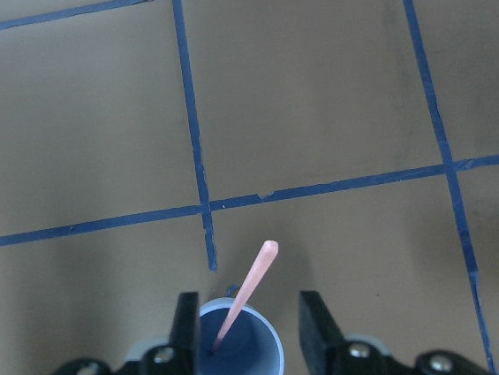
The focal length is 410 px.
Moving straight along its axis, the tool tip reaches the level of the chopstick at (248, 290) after 0.09 metres.
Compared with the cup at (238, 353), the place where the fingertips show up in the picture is higher.
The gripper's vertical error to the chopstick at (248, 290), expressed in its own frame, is 0.03 metres down.
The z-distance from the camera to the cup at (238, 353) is 0.38 metres.
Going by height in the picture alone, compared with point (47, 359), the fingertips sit higher.
